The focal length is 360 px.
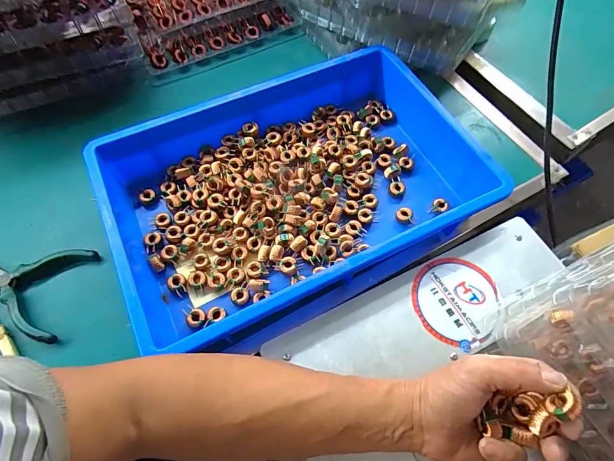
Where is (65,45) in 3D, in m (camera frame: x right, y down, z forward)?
(-0.331, -0.253, 0.495)

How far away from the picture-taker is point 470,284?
401 mm

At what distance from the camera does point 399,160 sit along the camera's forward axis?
1.650 ft

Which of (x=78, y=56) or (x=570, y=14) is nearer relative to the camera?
(x=78, y=56)

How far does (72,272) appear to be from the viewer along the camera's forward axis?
0.44m

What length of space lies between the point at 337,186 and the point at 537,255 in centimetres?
24.9

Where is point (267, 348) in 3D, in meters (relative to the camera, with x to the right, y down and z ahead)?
(-0.041, 0.120, 0.369)

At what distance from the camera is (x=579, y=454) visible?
33.3cm

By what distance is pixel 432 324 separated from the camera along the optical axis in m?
0.38

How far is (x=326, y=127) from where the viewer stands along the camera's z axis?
53.1 centimetres

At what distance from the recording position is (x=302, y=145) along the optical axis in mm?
509

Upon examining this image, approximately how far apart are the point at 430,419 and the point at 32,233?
51.0cm

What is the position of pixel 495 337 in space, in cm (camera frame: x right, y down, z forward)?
(19.3, 10.9, 37.2)

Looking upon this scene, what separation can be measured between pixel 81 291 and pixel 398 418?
1.248 ft

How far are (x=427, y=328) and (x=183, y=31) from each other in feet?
1.92

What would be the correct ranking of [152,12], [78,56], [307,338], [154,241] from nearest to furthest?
[307,338], [154,241], [78,56], [152,12]

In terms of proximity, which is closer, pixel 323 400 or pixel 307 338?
pixel 323 400

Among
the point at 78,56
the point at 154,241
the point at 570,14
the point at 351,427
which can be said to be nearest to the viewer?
the point at 351,427

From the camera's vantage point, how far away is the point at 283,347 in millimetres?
369

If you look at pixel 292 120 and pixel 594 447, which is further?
pixel 292 120

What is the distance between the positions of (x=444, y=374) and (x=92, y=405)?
273mm

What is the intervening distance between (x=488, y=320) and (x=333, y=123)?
1.082 feet

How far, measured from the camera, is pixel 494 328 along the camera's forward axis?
1.235 ft
